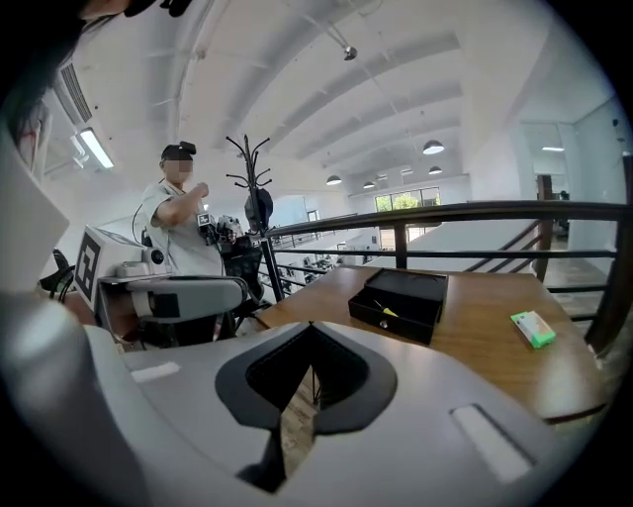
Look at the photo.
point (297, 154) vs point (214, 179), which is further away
Point (297, 154)
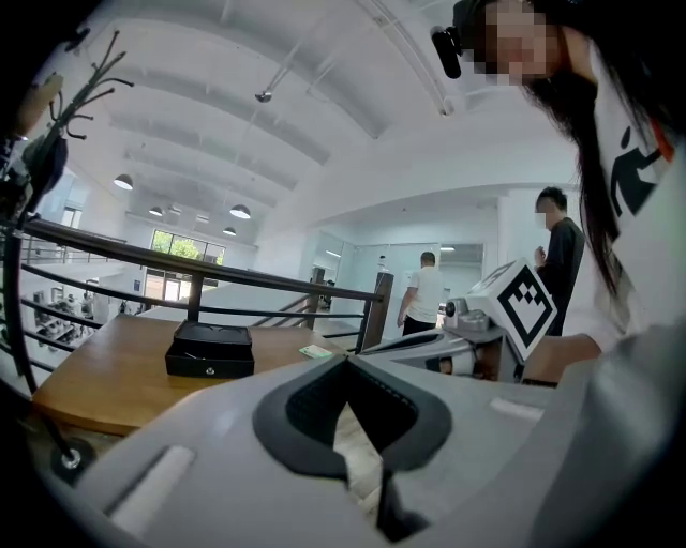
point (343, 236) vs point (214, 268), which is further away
Point (343, 236)
